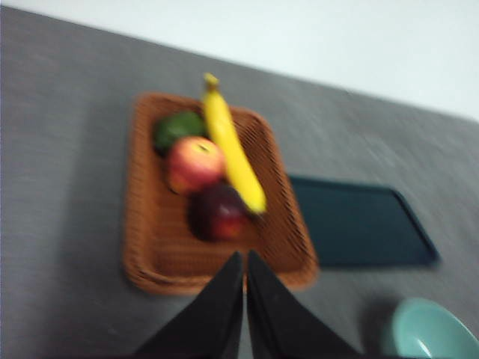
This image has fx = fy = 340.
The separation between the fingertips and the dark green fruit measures 13 inches.
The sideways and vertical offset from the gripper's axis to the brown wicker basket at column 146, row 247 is 4 inches to the left and 4 inches down.
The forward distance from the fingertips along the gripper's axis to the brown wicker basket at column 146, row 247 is 7 inches.
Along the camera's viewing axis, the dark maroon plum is 14 inches out.
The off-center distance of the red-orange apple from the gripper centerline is 2 inches to the left.
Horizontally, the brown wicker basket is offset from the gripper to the left.
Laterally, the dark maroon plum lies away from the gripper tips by 1 inch to the left.
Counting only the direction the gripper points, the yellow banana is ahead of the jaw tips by 13 inches.
